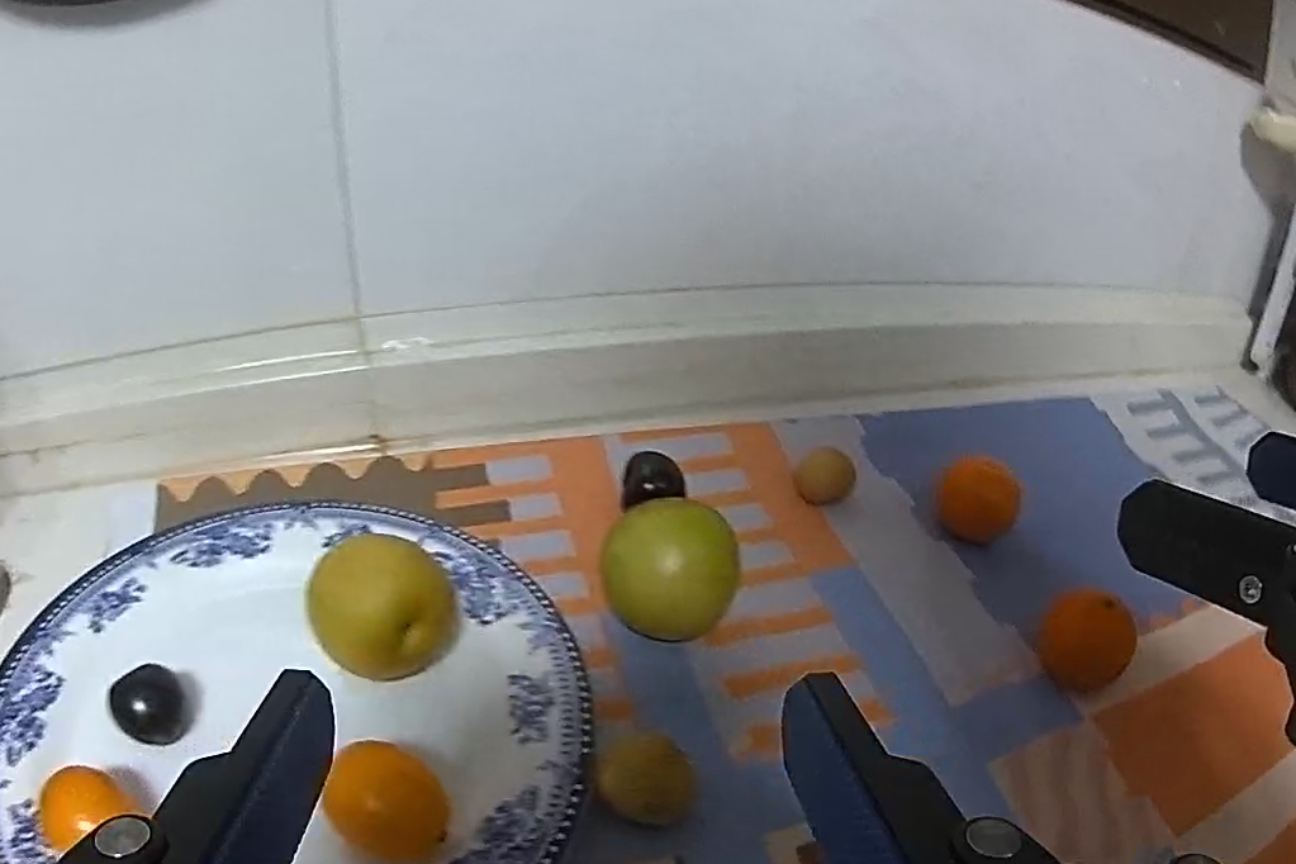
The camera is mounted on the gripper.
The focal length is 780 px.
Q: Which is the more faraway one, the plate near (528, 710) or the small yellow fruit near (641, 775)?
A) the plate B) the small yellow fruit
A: A
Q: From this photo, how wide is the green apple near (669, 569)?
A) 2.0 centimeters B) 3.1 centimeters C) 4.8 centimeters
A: C
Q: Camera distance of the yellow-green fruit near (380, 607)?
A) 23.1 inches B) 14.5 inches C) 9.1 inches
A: C
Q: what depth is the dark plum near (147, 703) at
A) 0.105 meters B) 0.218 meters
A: B
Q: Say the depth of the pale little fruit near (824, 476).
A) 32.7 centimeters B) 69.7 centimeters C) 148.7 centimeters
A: A
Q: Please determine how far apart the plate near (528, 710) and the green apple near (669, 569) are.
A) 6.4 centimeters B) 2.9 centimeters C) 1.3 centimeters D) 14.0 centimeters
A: A
